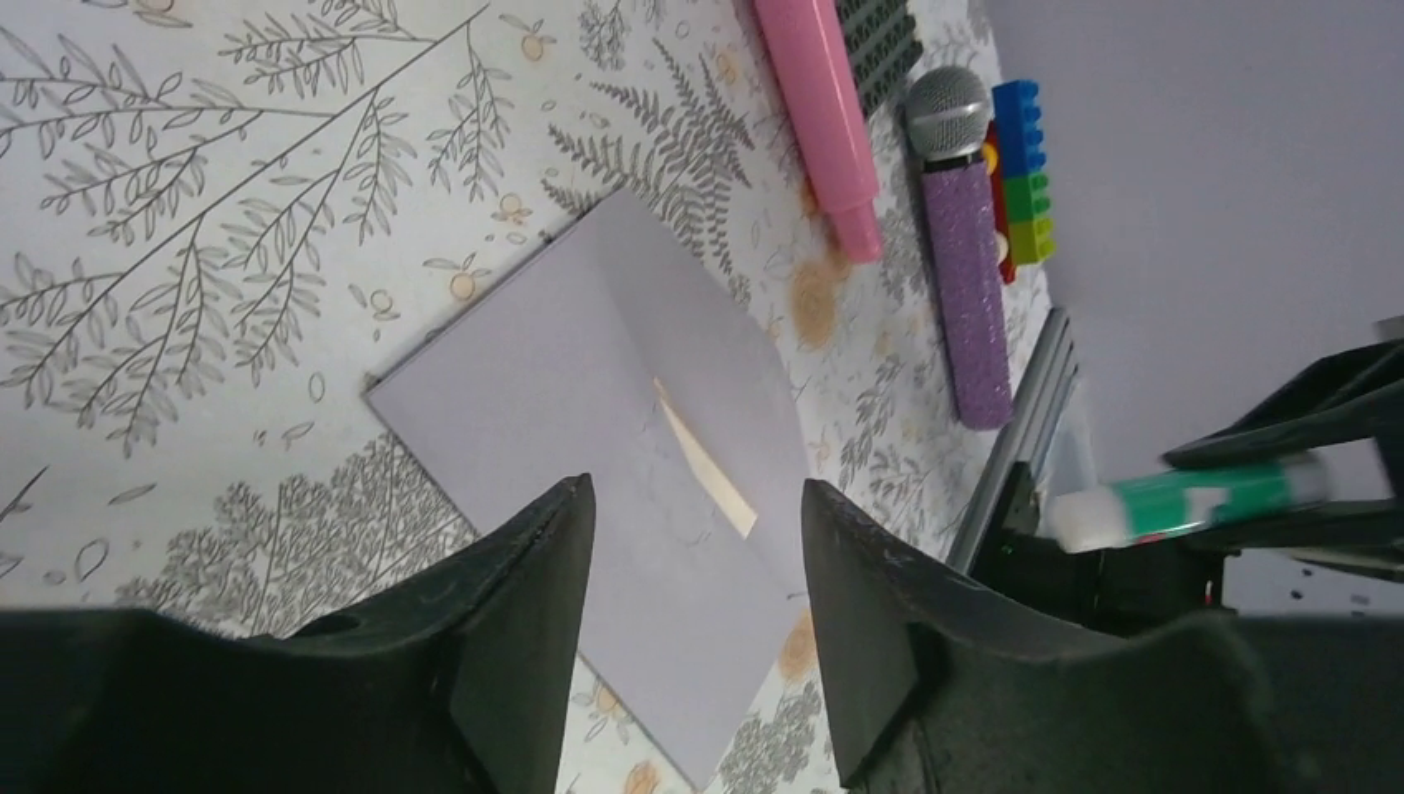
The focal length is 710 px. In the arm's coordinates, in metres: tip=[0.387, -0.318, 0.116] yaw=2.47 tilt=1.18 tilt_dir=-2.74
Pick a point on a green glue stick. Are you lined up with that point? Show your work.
Green glue stick: pixel (1163, 505)
Spot straight below the gripper: (444, 482)
Error right in the image ≈ 0.133 m
Error up in the image ≈ -0.005 m
Image right, in the arm's axes = (cos(yaw), sin(yaw)) = (cos(2.47), sin(2.47)) = (-0.783, 0.622)
Image up, in the arm's axes = (-sin(yaw), cos(yaw)) = (-0.622, -0.783)
Move = error right × image right + error up × image up = 0.133 × (-0.783, 0.622) + (-0.005) × (-0.622, -0.783) = (-0.101, 0.087) m
Target = tip + move = (0.387, -0.318) + (-0.101, 0.087) = (0.286, -0.231) m
Distance to move = √((-0.101)² + 0.087²) = 0.133 m
Lined up (within 0.02 m)? 0.133 ≥ 0.02, so no
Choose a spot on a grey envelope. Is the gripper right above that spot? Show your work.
Grey envelope: pixel (519, 406)
Spot straight below the gripper: (444, 482)
Error right in the image ≈ 0.024 m
Error up in the image ≈ 0.025 m
Image right, in the arm's axes = (cos(yaw), sin(yaw)) = (cos(2.47), sin(2.47)) = (-0.783, 0.622)
Image up, in the arm's axes = (-sin(yaw), cos(yaw)) = (-0.622, -0.783)
Move = error right × image right + error up × image up = 0.024 × (-0.783, 0.622) + 0.025 × (-0.622, -0.783) = (-0.034, -0.005) m
Target = tip + move = (0.387, -0.318) + (-0.034, -0.005) = (0.353, -0.323) m
Distance to move = √((-0.034)² + (-0.005)²) = 0.034 m
Lined up (within 0.02 m)? 0.034 ≥ 0.02, so no
